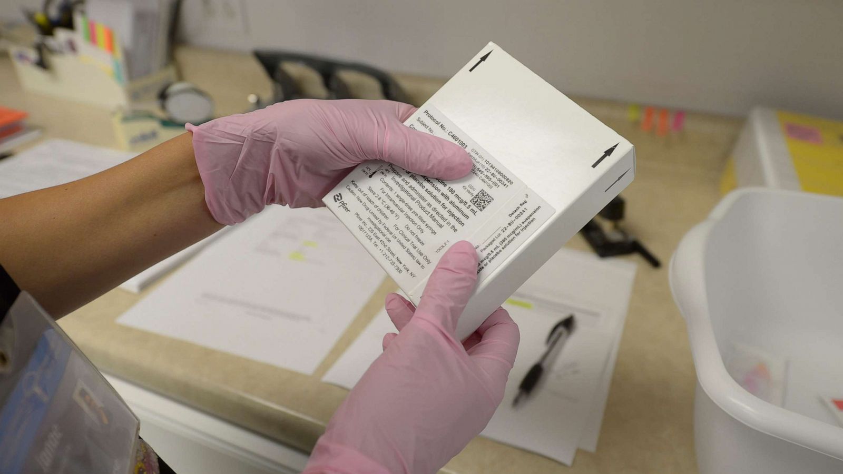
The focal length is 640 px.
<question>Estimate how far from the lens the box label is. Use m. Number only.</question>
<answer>0.414</answer>
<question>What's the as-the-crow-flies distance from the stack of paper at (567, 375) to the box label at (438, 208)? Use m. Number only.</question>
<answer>0.192</answer>
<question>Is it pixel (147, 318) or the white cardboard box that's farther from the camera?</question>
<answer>pixel (147, 318)</answer>
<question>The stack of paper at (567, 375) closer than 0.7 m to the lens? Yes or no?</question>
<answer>yes</answer>
